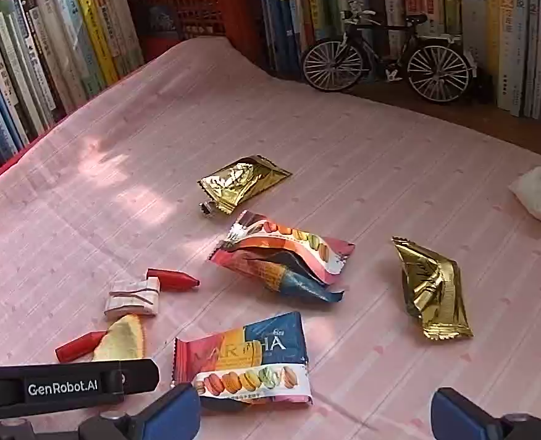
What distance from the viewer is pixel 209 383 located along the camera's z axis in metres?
0.24

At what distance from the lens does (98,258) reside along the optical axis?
1.222 feet

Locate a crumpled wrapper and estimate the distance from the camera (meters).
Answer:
[288,258], 0.283 meters

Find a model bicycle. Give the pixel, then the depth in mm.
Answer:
(387, 60), 453 mm

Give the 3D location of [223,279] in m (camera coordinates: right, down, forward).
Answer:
(-0.033, 0.041, 0.320)

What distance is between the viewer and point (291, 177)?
38.7 centimetres

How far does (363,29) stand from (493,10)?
5.32 inches

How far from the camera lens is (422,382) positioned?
0.23m

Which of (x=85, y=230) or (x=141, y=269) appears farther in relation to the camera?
(x=85, y=230)

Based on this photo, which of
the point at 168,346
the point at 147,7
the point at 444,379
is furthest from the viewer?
the point at 147,7

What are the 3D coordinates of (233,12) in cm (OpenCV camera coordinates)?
(-4.9, -24.8, 51.0)

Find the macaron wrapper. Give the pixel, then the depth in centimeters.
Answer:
(251, 363), 24.5 centimeters

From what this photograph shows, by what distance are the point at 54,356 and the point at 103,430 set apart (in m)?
0.27

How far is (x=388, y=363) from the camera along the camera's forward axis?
0.24 meters

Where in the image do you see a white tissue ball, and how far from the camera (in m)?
(540,194), 0.282 m

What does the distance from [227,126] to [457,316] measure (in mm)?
314

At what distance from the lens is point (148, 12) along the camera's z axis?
0.64m

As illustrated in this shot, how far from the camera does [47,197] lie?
46.8 centimetres

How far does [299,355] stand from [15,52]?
514mm

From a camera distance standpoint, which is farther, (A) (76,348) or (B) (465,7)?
(B) (465,7)

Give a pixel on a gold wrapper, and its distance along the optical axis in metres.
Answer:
[433,289], 0.249 metres

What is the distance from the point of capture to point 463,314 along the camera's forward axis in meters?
0.25
